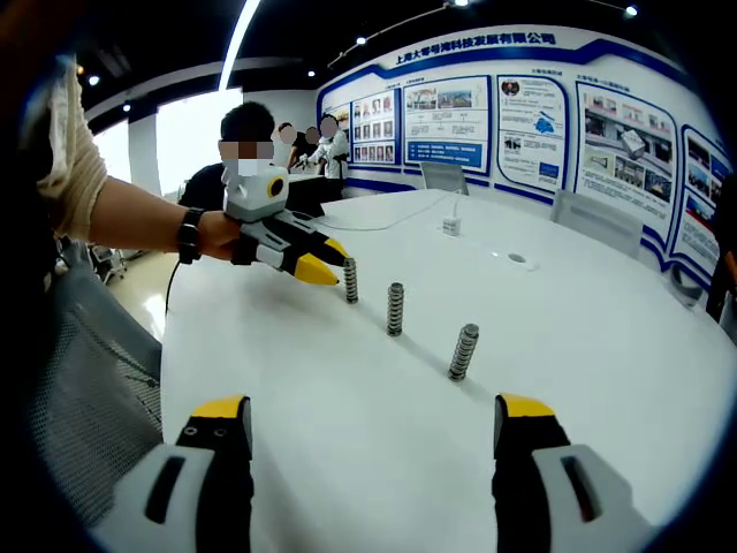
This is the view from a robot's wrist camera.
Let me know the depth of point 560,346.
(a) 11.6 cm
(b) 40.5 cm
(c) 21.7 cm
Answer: (c) 21.7 cm
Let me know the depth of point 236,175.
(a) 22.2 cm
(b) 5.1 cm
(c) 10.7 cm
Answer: (a) 22.2 cm
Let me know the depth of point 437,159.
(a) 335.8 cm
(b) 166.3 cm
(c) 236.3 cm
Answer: (c) 236.3 cm
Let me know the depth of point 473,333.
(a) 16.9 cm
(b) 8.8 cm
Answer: (a) 16.9 cm
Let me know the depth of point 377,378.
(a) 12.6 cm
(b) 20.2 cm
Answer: (b) 20.2 cm
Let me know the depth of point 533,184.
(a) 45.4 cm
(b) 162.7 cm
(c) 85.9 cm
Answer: (b) 162.7 cm
